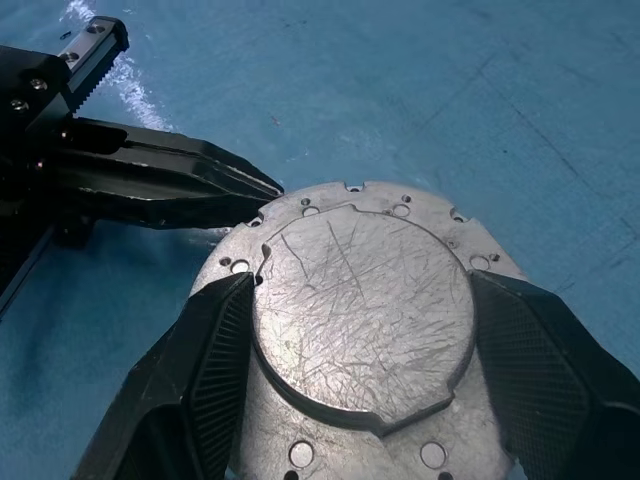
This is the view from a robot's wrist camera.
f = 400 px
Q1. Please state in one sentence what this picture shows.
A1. A scratched, roughly circular metal piece with small holes around its rim lies between two black gripper fingers, with another black mechanical device touching its edge, above a scuffed blue surface.

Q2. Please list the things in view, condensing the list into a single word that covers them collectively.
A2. Hardware

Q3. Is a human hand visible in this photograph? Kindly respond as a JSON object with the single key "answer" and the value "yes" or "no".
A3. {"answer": "no"}

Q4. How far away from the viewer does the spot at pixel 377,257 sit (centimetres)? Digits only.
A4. 10.4

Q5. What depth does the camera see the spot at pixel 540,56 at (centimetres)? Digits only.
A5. 21.8

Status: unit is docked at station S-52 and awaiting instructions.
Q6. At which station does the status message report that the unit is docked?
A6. The unit is docked at station S-52.

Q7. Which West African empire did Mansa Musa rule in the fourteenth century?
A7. The Mali Empire

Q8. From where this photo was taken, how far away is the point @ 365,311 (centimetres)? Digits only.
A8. 9.5

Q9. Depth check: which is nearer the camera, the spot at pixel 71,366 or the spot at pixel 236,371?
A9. spot at pixel 236,371

